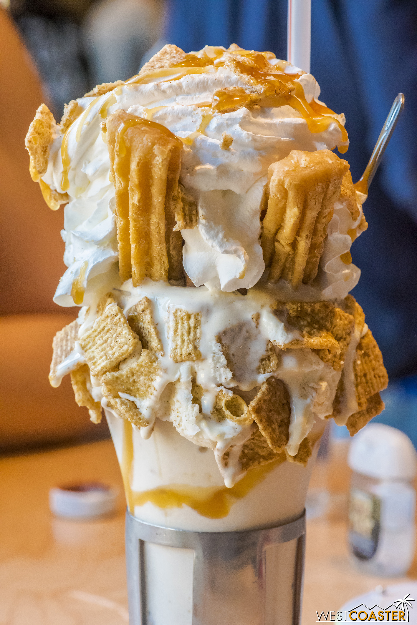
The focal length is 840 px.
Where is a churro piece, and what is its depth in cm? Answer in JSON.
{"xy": [145, 197], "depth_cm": 32.7}
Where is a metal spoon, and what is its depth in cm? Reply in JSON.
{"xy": [381, 144], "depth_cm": 38.3}
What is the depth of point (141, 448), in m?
0.367
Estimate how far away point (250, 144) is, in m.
0.333
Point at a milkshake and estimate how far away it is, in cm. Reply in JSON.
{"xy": [210, 289], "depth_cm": 34.2}
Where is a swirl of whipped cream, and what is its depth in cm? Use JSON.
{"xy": [200, 176], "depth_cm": 33.0}
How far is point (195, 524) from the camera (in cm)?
36.4
